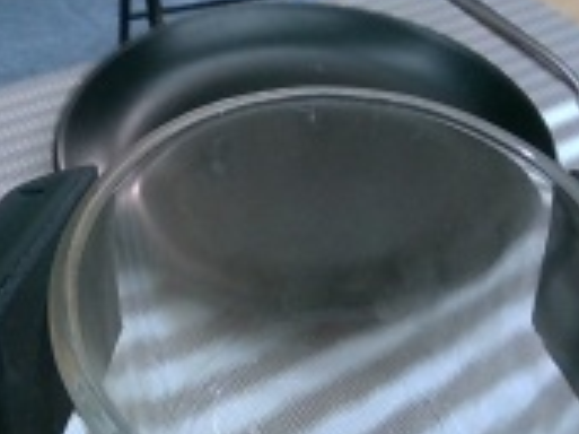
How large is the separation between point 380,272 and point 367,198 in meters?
0.01

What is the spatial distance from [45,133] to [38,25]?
1.29 meters

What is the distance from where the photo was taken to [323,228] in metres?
0.12

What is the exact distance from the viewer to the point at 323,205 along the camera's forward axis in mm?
121

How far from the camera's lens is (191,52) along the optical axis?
1.192 feet

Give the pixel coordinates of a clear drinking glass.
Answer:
(353, 333)

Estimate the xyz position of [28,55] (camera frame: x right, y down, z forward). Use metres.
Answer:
(-0.522, -0.322, 1.440)

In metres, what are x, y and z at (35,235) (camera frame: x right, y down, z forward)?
(-0.029, 0.002, 0.083)

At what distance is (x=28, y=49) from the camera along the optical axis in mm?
1458

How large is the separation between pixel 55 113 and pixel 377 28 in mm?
168

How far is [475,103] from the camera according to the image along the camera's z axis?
34.6 centimetres

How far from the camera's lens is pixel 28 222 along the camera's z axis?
0.09 m

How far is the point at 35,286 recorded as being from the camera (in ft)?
0.26

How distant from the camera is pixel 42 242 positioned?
8.2cm
